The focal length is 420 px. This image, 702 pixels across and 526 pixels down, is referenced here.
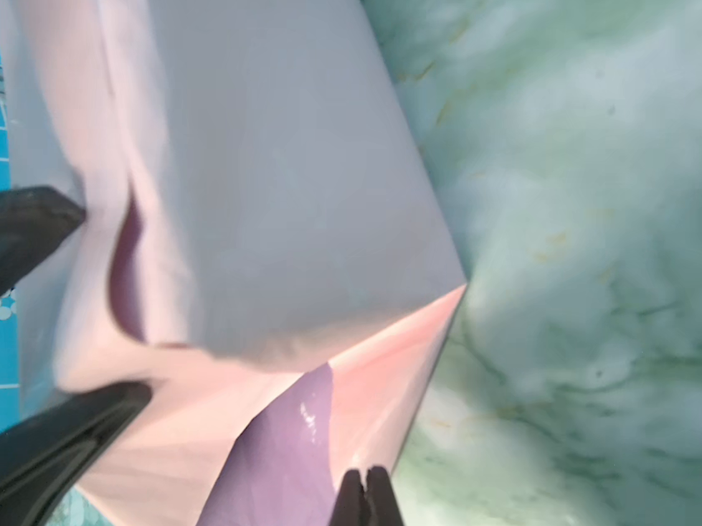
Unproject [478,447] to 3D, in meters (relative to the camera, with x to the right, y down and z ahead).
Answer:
(0.034, 0.045, 0.110)

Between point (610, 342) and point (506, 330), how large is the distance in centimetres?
2.3

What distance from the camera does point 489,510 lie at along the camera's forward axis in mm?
108

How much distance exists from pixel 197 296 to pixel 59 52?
0.252 feet

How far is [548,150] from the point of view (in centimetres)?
9.5

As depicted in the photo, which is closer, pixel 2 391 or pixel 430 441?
pixel 430 441

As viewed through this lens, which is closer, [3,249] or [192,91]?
[192,91]

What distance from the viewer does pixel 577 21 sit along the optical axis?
3.54 inches

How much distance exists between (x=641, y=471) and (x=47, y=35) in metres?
0.16

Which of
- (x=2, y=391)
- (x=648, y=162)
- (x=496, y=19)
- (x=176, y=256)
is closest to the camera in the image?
(x=176, y=256)

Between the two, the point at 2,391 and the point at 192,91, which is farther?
the point at 2,391

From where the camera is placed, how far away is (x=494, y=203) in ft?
0.34

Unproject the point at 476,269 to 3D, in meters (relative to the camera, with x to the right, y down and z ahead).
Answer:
(0.033, 0.002, 0.109)

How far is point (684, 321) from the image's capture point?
0.08 m

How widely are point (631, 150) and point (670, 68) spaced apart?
0.050ft

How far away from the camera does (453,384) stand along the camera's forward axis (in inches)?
4.51

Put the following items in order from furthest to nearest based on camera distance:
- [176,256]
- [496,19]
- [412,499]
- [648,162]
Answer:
1. [412,499]
2. [496,19]
3. [648,162]
4. [176,256]

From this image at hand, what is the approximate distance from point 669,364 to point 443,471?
63mm

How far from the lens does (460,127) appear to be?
11.1 centimetres

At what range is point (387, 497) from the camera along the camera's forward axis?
3.26 inches

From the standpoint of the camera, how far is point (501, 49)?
0.10m

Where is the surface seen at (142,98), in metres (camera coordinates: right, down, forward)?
(-0.031, -0.023, 0.062)

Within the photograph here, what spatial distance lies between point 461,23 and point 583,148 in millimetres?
47
